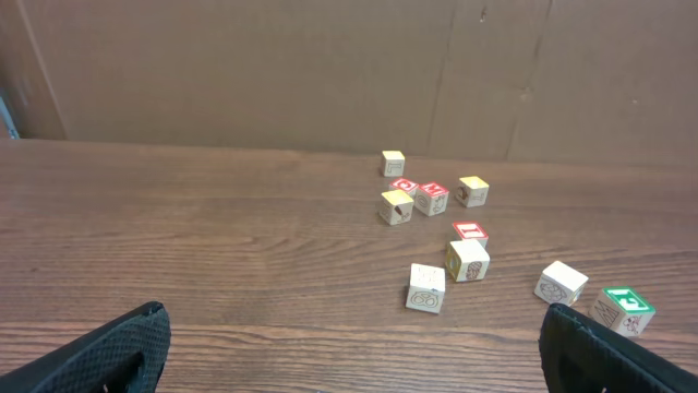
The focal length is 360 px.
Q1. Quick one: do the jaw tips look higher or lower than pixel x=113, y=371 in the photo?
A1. The jaw tips are higher in the photo.

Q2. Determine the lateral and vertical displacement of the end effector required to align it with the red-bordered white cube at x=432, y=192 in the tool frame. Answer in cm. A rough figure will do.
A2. You'd move 10 cm right and 12 cm down.

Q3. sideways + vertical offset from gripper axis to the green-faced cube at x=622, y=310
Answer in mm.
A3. Move 230 mm right and 143 mm down.

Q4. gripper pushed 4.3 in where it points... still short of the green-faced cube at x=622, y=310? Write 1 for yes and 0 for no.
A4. 1

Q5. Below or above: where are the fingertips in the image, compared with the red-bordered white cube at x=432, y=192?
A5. The fingertips appear below the red-bordered white cube at x=432, y=192 in the image.

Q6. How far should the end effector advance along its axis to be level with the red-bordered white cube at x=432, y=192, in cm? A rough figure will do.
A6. About 33 cm.

